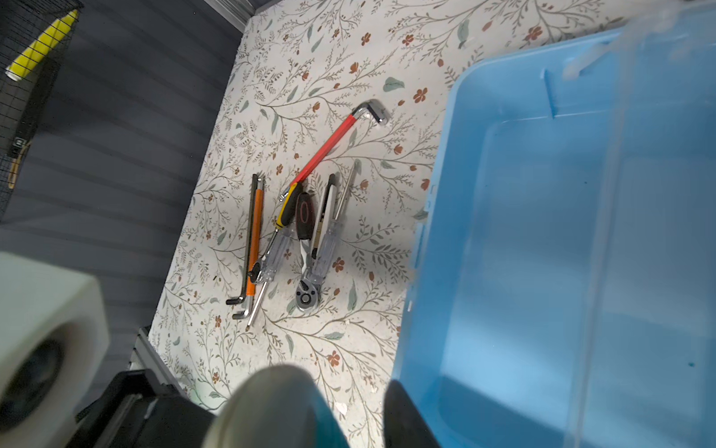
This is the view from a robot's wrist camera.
**What's the front-to-back distance from the spot at x=684, y=379 to the spot at x=359, y=387, relative to the camera?**
11.4 cm

**Which is the far one, the spot at x=267, y=136 or the spot at x=332, y=201?**
The spot at x=267, y=136

**Looking at this photo, what's the depth of the spot at x=149, y=348?**
58.8 cm

**The spot at x=167, y=61 or the spot at x=544, y=1, which one's closer?**
The spot at x=544, y=1

